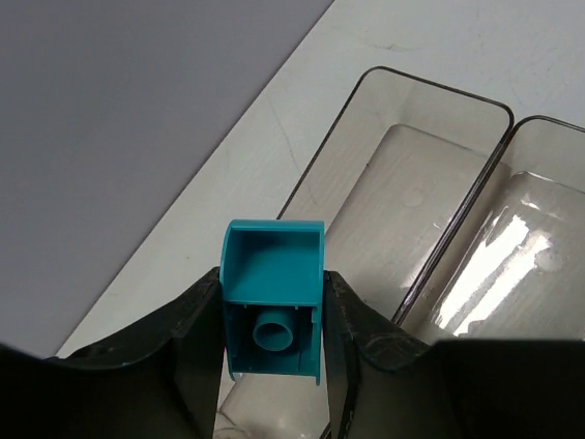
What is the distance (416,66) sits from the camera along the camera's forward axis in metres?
0.27

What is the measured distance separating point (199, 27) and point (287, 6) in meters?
0.07

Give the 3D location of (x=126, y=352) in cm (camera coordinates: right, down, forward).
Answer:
(-3.0, 2.4, 7.3)

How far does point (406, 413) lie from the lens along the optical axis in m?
0.05

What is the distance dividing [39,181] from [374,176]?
20.7 centimetres

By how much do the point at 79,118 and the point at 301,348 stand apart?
192 mm

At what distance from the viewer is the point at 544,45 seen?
241 millimetres

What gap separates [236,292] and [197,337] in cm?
3.4

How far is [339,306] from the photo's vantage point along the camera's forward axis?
0.342ft

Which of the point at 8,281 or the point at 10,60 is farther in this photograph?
the point at 8,281

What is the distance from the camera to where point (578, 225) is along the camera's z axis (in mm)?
209

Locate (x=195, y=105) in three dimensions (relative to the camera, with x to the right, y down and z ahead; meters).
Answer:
(-0.069, -0.081, 0.289)

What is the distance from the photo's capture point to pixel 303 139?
29.3cm

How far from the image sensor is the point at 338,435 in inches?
3.84

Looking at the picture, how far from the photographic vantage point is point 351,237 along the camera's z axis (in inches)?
10.11

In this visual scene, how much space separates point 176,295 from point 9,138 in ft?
0.48

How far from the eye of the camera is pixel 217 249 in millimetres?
298

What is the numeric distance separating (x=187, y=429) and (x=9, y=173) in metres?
0.21

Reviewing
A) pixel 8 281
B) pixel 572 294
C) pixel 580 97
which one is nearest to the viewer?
pixel 572 294

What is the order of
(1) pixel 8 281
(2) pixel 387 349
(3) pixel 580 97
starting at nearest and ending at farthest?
(2) pixel 387 349, (3) pixel 580 97, (1) pixel 8 281

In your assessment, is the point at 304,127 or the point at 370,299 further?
the point at 304,127

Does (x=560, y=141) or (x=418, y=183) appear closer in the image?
(x=560, y=141)

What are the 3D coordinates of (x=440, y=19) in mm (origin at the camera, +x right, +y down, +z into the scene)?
(99, -133, 274)
